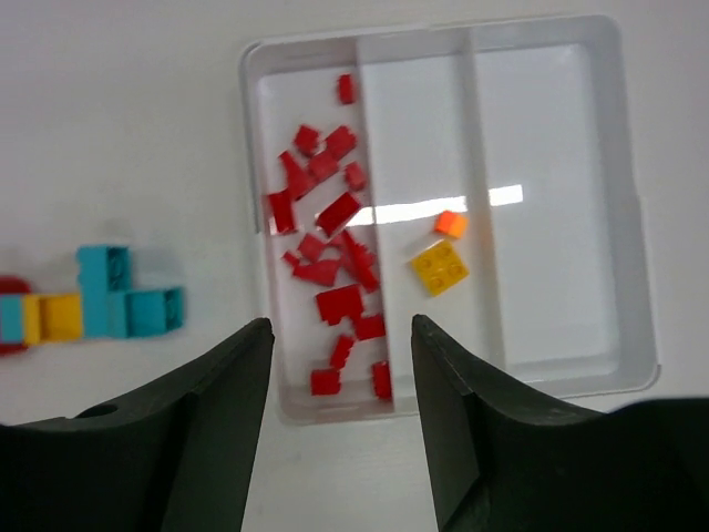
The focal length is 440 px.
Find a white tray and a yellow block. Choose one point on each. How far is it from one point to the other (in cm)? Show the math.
White tray: at (493, 122), depth ≈ 33.5 cm
Yellow block: at (52, 315), depth ≈ 28.7 cm
Offset across the image ≈ 33.9 cm
Depth offset = 33.5 - 28.7 = 4.8 cm
Straight-line distance = √(offset across the image² + depth offset²) = √(33.9² + 4.8²) = 34.2 cm
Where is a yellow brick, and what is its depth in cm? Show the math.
Position in the image: (439, 266)
Edges: (421, 279), (457, 256)
Size in the image = √((457 - 421)² + (279 - 256)²) = 43 px
Physical size ≈ 3.1 cm
Depth = focal length · physical size / size in the image = 440 · 3.1 / 43 = 31.7 cm
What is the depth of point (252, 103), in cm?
32.2
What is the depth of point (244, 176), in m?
0.34
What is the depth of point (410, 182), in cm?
33.4
